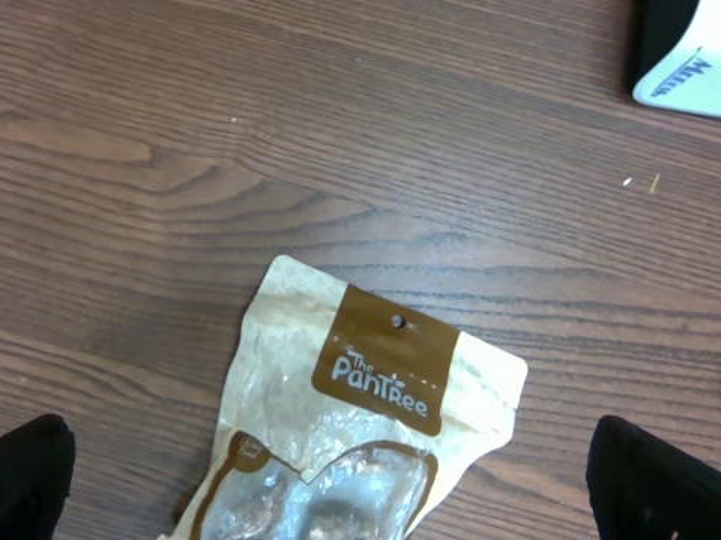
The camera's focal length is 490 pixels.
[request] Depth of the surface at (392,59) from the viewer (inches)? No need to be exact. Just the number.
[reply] 12
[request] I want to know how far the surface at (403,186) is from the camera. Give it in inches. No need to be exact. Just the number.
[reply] 11
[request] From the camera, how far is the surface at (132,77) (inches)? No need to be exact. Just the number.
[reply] 11
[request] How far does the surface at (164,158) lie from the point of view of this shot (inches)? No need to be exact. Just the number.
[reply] 11
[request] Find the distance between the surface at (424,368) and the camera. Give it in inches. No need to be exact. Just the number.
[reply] 11
